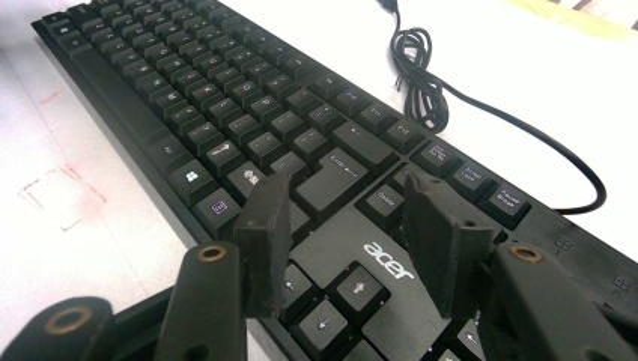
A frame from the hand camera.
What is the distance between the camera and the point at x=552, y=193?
17.9 cm.
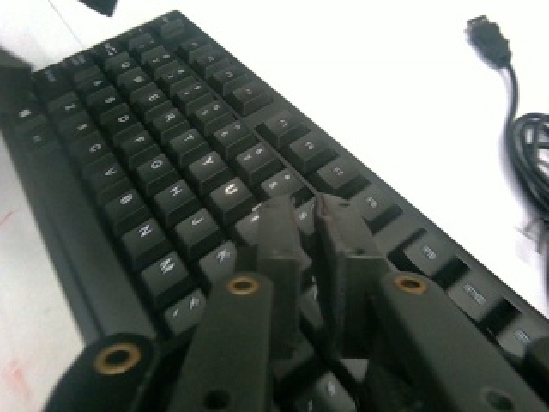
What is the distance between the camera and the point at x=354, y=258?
7.6 cm.
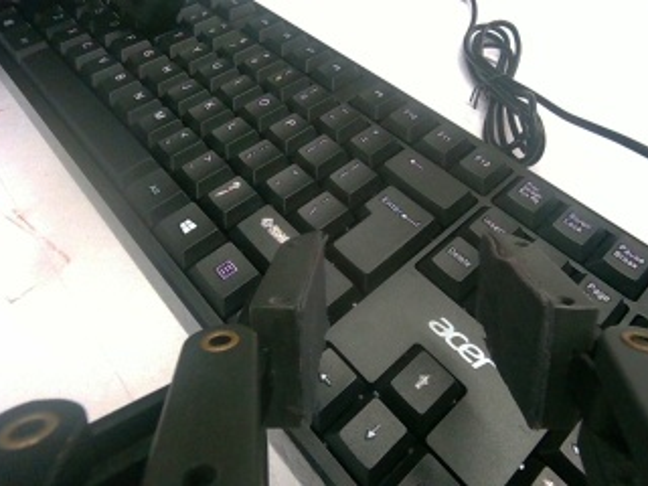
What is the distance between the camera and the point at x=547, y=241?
14.6 cm.
